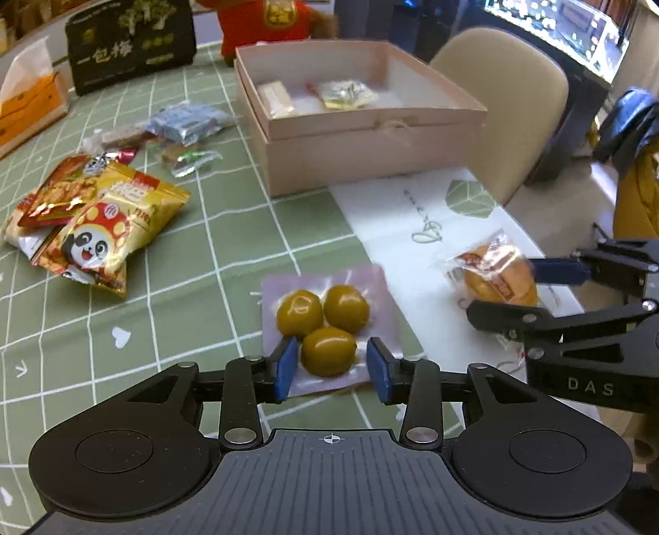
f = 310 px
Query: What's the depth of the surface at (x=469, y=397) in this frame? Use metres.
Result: 0.080
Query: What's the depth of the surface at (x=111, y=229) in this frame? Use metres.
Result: 0.169
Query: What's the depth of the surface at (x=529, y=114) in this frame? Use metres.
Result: 0.500
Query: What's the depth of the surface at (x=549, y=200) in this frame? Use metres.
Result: 1.558
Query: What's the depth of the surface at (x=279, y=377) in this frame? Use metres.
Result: 0.104
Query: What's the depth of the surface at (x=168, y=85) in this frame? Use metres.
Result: 0.339
